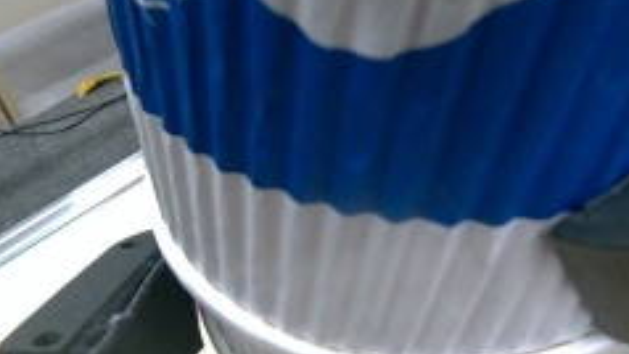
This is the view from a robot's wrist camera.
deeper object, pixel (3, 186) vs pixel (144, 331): pixel (3, 186)
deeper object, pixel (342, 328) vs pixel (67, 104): pixel (67, 104)
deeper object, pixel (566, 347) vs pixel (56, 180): pixel (56, 180)
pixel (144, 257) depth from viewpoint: 0.085 metres
